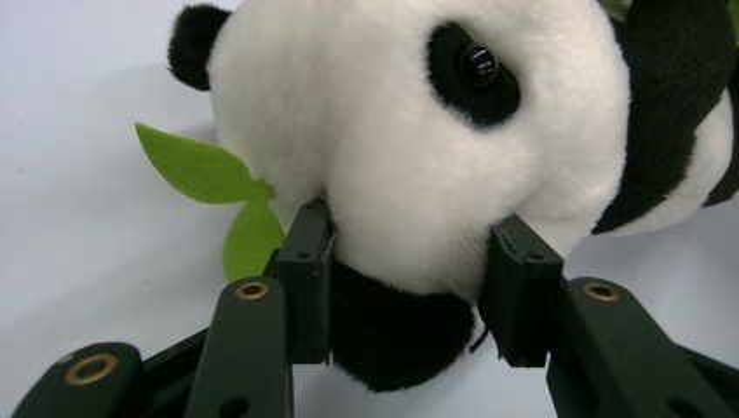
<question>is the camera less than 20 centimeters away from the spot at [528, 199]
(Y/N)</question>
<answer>Y</answer>
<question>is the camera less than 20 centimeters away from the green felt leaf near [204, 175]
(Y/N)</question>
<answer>Y</answer>
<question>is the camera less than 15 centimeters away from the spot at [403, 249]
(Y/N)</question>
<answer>Y</answer>
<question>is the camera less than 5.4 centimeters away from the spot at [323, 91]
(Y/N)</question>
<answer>N</answer>
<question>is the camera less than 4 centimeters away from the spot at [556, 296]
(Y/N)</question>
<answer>N</answer>
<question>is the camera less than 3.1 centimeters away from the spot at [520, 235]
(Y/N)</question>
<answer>N</answer>
